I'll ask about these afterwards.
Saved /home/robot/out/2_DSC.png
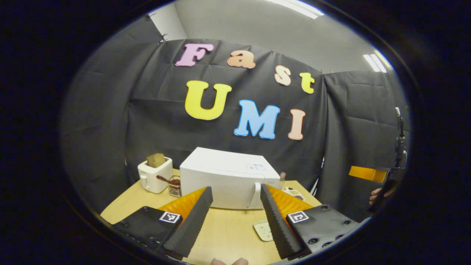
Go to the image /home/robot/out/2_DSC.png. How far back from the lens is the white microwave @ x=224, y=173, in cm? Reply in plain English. I'd estimate 45.4 cm.
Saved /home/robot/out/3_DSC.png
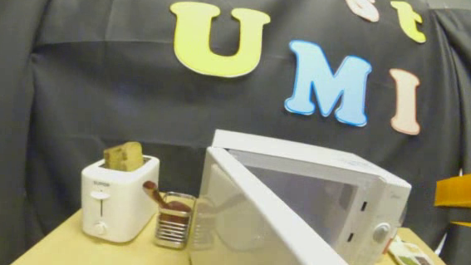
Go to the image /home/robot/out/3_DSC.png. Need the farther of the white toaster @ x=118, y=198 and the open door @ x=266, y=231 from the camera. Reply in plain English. I think the white toaster.
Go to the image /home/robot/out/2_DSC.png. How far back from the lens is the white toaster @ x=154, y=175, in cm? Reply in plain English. It's about 45.2 cm away.
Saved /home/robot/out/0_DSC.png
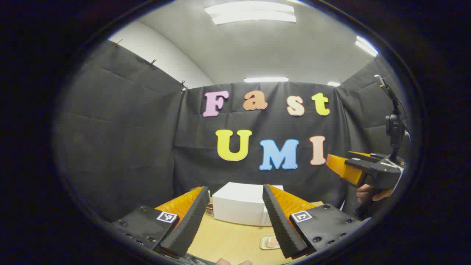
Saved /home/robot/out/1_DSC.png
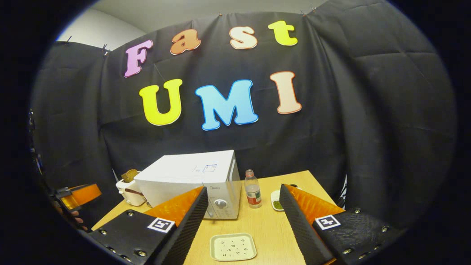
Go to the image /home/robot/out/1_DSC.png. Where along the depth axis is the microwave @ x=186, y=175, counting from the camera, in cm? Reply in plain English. Roughly 48.7 cm.
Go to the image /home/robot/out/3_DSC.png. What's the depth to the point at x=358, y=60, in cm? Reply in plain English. I'd estimate 103.2 cm.
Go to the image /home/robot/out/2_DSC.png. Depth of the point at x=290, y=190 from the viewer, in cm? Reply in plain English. I'd estimate 72.9 cm.
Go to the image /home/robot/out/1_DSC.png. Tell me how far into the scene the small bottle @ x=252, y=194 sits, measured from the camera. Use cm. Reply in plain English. 52.4 cm.
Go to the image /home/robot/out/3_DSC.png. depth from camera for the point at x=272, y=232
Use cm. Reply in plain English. Roughly 20.0 cm from the viewpoint.
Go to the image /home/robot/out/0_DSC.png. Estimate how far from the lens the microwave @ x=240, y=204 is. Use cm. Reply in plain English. Around 57.1 cm.
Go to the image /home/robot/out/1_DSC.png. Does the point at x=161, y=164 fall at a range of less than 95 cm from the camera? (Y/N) Y
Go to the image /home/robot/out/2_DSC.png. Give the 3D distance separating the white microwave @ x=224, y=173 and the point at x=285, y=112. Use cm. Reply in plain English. My estimate is 86.0 cm.
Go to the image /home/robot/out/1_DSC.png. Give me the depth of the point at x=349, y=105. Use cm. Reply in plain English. Estimated at 66.5 cm.
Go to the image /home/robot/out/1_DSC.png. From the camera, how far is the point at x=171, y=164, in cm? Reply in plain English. That's 59.8 cm.
